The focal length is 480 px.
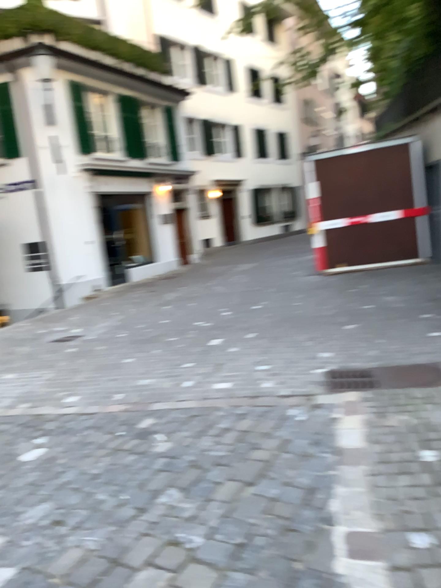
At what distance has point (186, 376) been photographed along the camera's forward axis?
4547mm

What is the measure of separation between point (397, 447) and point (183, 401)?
1.75 meters

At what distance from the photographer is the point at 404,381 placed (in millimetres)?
3770

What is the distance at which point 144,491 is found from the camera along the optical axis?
2.61 metres

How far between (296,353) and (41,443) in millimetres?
2456

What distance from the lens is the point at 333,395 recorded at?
3.68m

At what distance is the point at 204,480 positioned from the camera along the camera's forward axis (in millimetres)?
2656

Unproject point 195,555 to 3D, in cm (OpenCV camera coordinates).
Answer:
(-10, 114, 206)

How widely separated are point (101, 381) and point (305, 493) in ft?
9.11

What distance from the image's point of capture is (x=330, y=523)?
2.17 meters

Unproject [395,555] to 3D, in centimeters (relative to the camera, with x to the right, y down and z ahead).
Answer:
(70, 107, 193)

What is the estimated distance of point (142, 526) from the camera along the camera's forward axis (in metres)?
2.30

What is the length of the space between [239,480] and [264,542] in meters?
0.53

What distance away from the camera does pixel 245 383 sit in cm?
417

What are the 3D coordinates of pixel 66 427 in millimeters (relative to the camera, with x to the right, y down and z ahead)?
(-1163, 1063, 3689)

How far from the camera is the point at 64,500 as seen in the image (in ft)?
8.61
